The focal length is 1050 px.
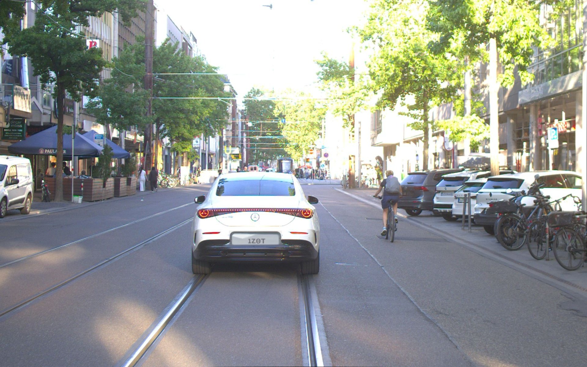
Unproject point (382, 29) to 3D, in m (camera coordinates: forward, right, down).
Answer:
(42.98, 3.72, -6.14)

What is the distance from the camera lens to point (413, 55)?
40869mm

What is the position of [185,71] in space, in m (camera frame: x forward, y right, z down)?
(67.34, -6.83, -6.90)

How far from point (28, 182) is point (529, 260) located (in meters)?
18.3

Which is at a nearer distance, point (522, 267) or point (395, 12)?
point (522, 267)

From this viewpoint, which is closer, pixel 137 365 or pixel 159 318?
pixel 137 365

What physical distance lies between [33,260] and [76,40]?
1026 inches

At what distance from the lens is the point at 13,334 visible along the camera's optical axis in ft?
31.4

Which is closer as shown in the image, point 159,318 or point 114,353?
point 114,353

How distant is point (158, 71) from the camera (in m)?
67.2

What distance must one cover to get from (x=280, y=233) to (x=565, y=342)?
4949mm

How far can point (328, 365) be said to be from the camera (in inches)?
319

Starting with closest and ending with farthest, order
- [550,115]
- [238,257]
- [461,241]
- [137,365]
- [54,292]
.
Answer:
[137,365]
[54,292]
[238,257]
[461,241]
[550,115]

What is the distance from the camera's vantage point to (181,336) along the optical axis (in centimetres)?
948

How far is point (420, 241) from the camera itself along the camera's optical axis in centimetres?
2322

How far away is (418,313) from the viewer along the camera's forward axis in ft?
37.2

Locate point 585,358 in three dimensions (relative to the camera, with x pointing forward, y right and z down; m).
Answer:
(8.99, 2.52, 1.52)

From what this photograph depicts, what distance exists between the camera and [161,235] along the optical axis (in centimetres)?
2344

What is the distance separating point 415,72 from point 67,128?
14866 millimetres

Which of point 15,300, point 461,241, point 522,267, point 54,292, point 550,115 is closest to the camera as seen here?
point 15,300

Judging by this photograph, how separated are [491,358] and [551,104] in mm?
33870

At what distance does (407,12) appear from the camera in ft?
136

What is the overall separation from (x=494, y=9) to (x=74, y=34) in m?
22.5
